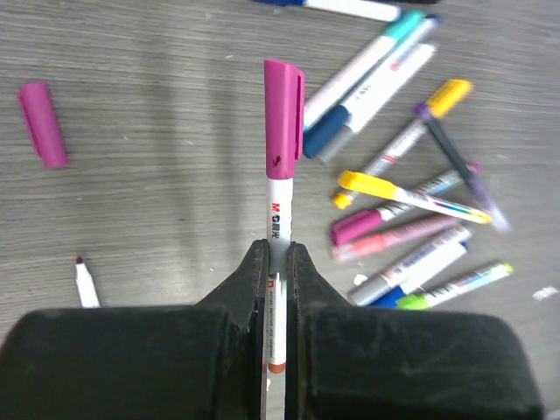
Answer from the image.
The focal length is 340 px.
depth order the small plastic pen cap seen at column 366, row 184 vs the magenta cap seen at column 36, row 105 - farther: small plastic pen cap
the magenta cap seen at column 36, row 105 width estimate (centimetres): 1.5
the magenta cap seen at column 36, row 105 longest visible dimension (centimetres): 4.1
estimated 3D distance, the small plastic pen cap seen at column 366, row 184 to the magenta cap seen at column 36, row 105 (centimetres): 19.2
